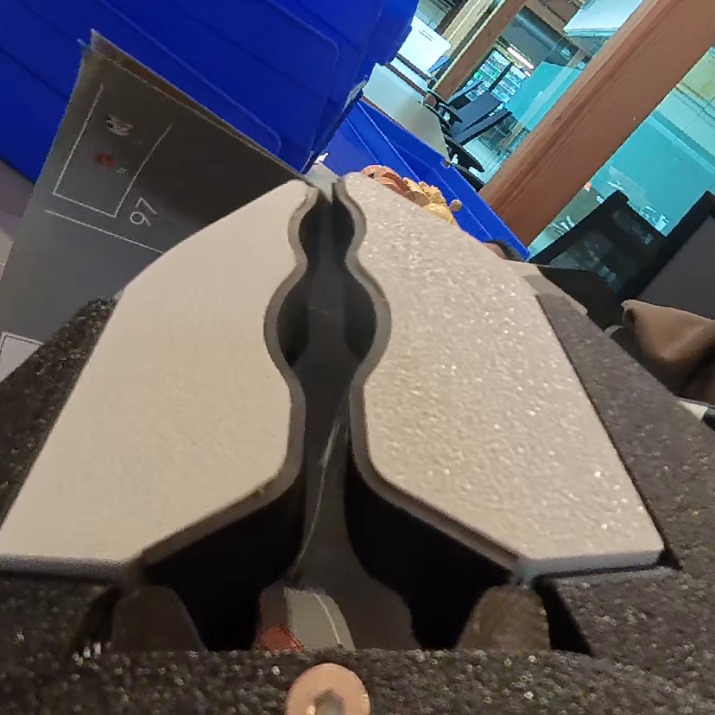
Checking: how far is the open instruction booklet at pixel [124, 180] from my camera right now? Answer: Around 14.0cm.
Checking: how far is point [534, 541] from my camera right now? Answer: Around 7.0cm.
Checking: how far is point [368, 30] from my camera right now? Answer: Around 28.4cm.
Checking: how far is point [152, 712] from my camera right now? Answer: Around 5.5cm.
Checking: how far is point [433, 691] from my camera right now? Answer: Around 5.6cm.
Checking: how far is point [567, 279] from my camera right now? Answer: Around 26.0cm.
